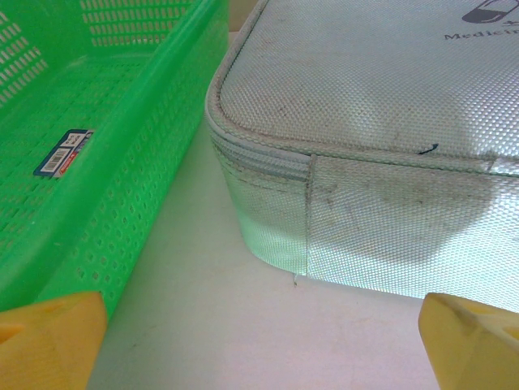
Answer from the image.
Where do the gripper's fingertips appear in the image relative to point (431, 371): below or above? above
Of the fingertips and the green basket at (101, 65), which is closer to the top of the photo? the green basket at (101, 65)
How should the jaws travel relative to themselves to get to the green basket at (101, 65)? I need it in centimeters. left by 17.7 cm, up by 4.3 cm and forward by 30.5 cm
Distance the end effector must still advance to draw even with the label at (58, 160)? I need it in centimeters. 16.9 cm
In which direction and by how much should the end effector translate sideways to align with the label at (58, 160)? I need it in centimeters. left by 16.3 cm
